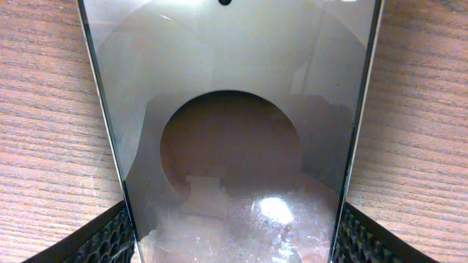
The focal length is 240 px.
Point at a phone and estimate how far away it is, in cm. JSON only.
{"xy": [231, 77], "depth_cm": 6.9}
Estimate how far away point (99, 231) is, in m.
0.073
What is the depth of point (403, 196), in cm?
9.2
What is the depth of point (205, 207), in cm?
8.6
